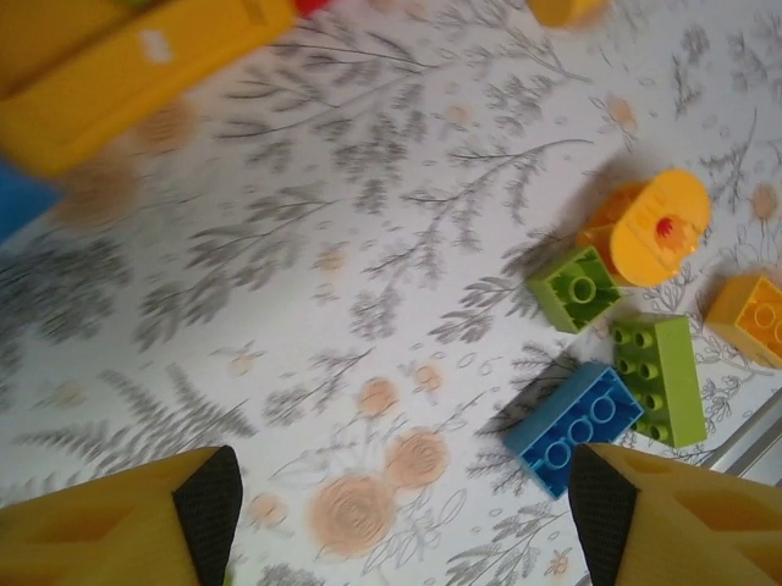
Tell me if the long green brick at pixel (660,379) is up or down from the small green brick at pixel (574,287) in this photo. Down
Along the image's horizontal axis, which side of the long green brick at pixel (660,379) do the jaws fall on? Left
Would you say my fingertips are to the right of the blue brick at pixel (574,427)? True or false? False
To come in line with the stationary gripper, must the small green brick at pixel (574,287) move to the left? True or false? True
